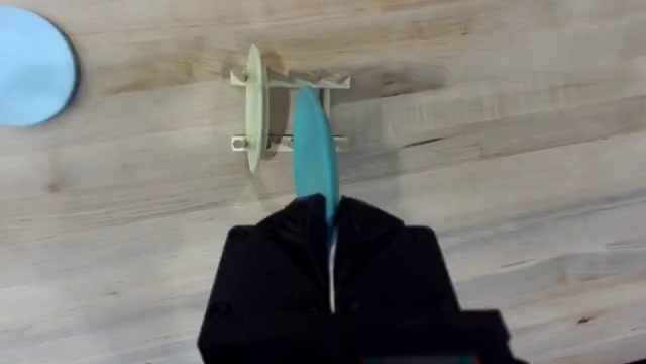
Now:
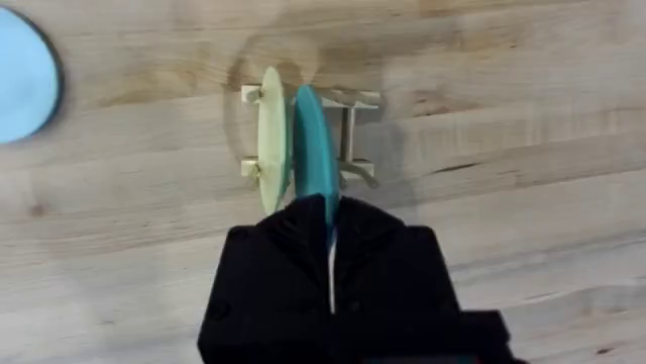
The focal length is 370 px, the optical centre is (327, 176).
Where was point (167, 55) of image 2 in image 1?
[167, 48]
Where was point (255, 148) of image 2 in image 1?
[244, 126]
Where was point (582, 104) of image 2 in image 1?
[533, 82]
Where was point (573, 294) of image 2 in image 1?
[547, 262]
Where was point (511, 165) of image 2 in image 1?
[474, 138]
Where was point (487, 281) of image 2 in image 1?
[463, 249]
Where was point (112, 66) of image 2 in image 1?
[121, 59]
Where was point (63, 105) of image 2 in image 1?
[78, 93]
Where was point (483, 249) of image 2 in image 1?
[457, 218]
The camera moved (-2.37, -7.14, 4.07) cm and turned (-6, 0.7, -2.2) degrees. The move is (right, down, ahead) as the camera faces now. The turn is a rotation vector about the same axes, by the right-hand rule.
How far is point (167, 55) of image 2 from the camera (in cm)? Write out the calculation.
Same point in image 1: (167, 48)
Lens distortion: small
With the camera's turn undone = (167, 48) rotated by (6, -0.7, 2.2) degrees = (160, -5)
Disparity in y = -5 − 55 = -60 px
Pixels from centre = -5 − 176 = -181 px
Depth = (focal length × move down − pixels from centre × move ahead) / disparity = (370 × (-7.14) − (-181) × 4.07) / (-60) = (-2641.8 − (-736.67)) / (-60) = -1905.13 / (-60) = 31.8 cm
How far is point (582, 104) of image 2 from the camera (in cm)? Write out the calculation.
Same point in image 1: (533, 82)
Lens distortion: small
With the camera's turn undone = (533, 82) rotated by (6, -0.7, 2.2) degrees = (538, 49)
Disparity in y = 49 − 104 = -55 px
Pixels from centre = 49 − 176 = -127 px
Depth = (focal length × move down − pixels from centre × move ahead) / disparity = (370 × (-7.14) − (-127) × 4.07) / (-55) = (-2641.8 − (-516.89)) / (-55) = -2124.91 / (-55) = 38.6 cm
